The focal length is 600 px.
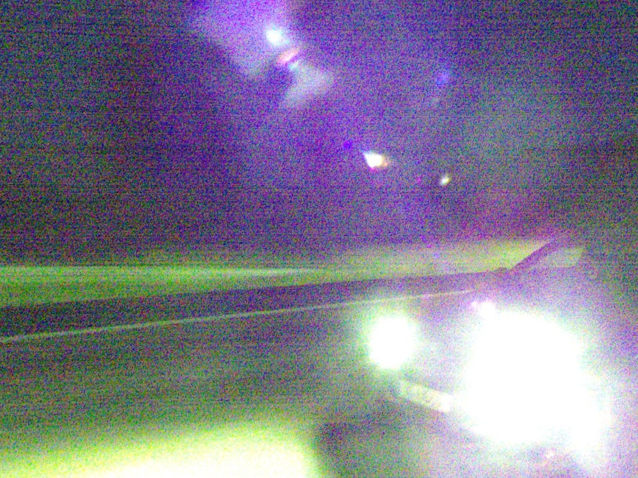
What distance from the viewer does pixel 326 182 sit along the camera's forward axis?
37858 mm

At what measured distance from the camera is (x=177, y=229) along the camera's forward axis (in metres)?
27.6

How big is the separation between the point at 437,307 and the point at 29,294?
287 inches

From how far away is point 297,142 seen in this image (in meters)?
38.1

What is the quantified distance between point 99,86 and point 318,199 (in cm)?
1507

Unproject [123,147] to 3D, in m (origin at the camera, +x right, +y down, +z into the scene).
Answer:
(-8.22, -3.77, 26.94)

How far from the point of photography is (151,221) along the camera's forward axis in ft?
92.5

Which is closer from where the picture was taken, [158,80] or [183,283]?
[183,283]

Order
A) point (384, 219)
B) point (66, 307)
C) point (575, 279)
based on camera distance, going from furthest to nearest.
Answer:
point (384, 219) > point (66, 307) > point (575, 279)

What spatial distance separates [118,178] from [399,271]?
15.3m

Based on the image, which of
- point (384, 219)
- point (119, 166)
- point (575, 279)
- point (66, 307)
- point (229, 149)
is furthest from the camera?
point (384, 219)

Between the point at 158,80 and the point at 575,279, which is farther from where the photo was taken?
the point at 158,80

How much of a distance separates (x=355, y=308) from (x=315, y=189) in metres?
28.2

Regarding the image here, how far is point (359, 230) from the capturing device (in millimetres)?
31195

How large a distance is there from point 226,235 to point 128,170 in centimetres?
478

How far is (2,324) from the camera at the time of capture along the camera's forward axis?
916cm

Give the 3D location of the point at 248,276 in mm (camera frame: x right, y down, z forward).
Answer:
(-1552, 801, 13961)

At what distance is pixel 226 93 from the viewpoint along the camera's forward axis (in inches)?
1136

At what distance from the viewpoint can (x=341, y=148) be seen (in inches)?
1510

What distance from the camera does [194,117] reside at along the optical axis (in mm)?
28416

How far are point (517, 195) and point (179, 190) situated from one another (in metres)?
26.8

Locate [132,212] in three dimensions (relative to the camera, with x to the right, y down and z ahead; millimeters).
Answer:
(-8536, -1194, 29413)
